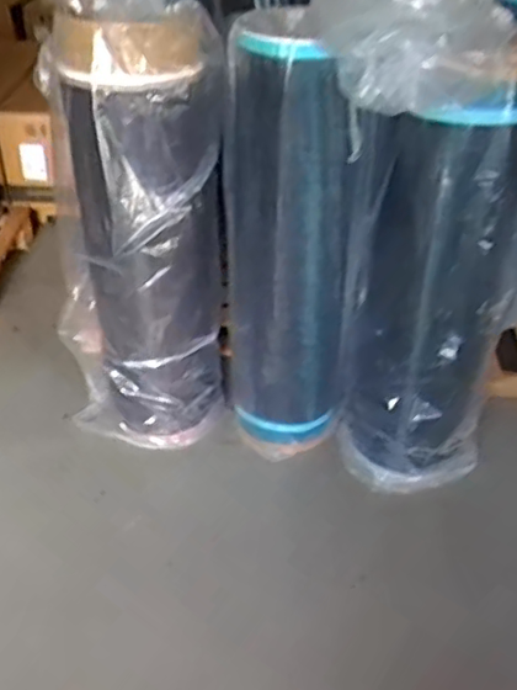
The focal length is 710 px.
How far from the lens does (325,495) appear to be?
208.1 cm

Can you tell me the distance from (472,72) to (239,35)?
1.664 ft

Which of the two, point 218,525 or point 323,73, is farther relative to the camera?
point 218,525

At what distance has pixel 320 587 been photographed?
6.460 ft

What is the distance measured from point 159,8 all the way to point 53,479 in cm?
122.5

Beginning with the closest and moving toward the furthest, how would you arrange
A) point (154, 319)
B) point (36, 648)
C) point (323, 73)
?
1. point (323, 73)
2. point (36, 648)
3. point (154, 319)

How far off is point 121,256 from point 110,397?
1.862 feet

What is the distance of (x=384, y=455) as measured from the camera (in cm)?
191.3

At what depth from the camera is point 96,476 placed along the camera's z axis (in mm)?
1957

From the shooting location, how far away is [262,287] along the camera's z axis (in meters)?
1.906

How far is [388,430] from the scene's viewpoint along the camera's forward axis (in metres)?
1.846

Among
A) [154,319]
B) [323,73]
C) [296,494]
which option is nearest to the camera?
[323,73]

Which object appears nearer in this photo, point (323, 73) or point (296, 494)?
point (323, 73)

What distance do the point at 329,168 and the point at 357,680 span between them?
141.0cm

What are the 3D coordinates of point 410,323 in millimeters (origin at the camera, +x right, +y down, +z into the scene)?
(348, -48, 1624)

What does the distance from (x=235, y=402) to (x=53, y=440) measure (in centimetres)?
54.8

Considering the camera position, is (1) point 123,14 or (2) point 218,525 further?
(2) point 218,525

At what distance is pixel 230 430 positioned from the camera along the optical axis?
203.0 cm

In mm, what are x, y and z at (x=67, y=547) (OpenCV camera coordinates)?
(-496, 525, 1797)

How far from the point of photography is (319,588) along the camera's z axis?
197.0 centimetres

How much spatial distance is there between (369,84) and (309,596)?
4.395 feet

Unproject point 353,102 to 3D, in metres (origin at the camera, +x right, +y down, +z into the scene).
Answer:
(0.192, -0.485, 1.457)

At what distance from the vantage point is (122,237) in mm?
1674
